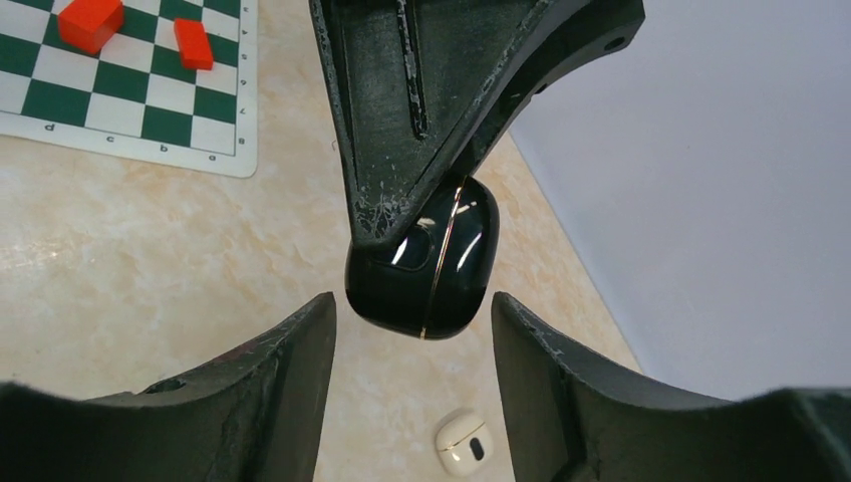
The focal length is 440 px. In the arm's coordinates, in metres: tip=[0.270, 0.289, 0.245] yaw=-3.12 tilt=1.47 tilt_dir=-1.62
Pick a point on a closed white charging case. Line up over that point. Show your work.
Closed white charging case: pixel (464, 443)
Spot straight below the gripper: (414, 303)
Gap right in the image ≈ 0.176 m
Gap up in the image ≈ -0.005 m
Image right, in the arm's axes = (cos(yaw), sin(yaw)) = (cos(-3.12), sin(-3.12)) = (-1.000, -0.022)
Image up, in the arm's axes = (-sin(yaw), cos(yaw)) = (0.022, -1.000)
Move = gap right × image right + gap up × image up = 0.176 × (-1.000, -0.022) + (-0.005) × (0.022, -1.000) = (-0.176, 0.001) m
Goal = tip + move = (0.270, 0.289) + (-0.176, 0.001) = (0.094, 0.290) m
Distance to move = √((-0.176)² + 0.001²) = 0.176 m
Already lined up (within 0.02 m)? 0.176 ≥ 0.02, so no
